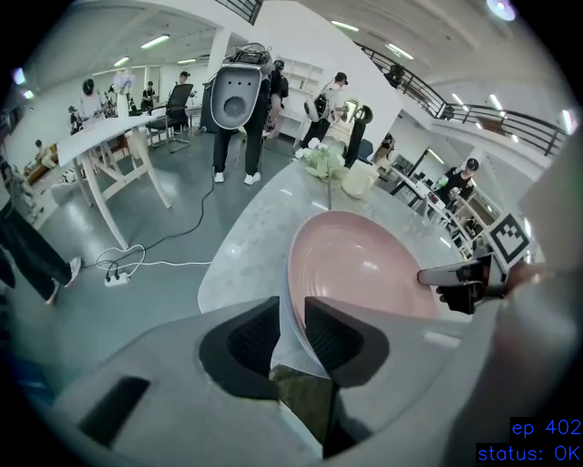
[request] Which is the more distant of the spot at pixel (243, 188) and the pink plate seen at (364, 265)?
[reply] The spot at pixel (243, 188).
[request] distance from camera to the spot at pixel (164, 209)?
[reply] About 0.94 m.
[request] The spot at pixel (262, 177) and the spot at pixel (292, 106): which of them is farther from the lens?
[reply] The spot at pixel (292, 106).
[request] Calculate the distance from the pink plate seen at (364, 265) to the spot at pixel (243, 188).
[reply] About 1.48 m.
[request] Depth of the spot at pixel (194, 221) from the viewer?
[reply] About 0.98 m.
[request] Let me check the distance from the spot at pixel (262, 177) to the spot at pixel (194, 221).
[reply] About 1.01 m.
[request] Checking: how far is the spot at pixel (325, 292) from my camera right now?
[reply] About 0.15 m.
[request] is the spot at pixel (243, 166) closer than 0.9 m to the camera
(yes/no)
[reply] No.
